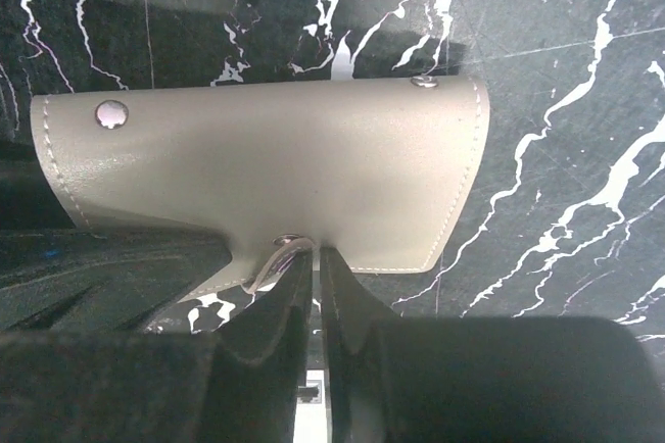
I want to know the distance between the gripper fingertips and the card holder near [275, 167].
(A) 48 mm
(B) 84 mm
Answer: (A)
